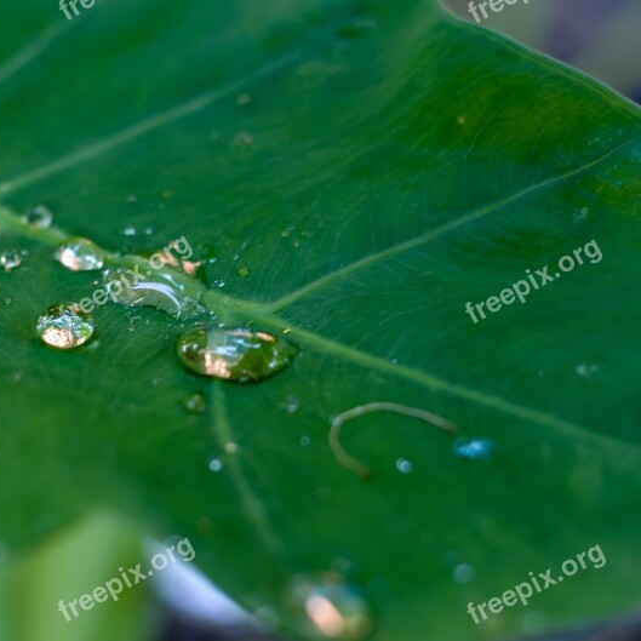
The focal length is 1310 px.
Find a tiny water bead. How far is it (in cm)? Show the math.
Pixel: (234, 353)
Opposite edges: (177, 349), (292, 356)
Span in pixels = √((292 − 177)² + (356 − 349)²) = 115 px
Real span ≈ 1.2 cm
Depth = focal length × real span / span in pixels = 1310 × 1.2 / 115 = 13.7 cm
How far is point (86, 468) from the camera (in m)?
0.127
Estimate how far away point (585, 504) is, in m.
0.118
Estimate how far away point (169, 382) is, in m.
0.135
